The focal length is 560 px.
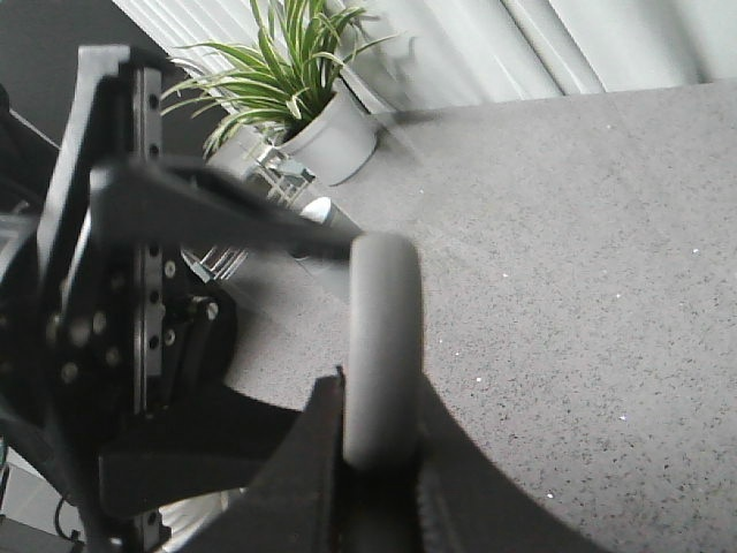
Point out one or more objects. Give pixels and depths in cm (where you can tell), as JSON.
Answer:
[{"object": "potted plant", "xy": [302, 98]}, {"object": "scissors", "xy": [382, 346], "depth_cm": 8.2}]

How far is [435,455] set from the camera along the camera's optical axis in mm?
82

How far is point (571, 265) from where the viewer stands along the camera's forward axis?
1.756ft

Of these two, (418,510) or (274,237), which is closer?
(418,510)

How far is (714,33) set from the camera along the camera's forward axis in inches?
21.83

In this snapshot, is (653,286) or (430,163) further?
(430,163)

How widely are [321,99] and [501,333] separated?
2.241 feet

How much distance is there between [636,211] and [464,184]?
0.286m

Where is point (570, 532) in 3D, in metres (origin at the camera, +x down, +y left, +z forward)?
(0.030, -0.022, 0.063)

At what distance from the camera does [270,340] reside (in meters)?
0.879

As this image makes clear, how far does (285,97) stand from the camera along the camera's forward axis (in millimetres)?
1041

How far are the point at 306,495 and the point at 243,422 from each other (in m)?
0.128

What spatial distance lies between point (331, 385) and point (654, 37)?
2.029 ft

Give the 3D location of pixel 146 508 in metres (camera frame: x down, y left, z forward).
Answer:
(0.082, 0.076, 0.191)

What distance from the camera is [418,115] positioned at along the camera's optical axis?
109.0 centimetres

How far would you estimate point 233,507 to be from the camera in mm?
71

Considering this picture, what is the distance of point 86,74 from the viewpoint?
0.171 meters

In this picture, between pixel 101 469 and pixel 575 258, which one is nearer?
pixel 101 469
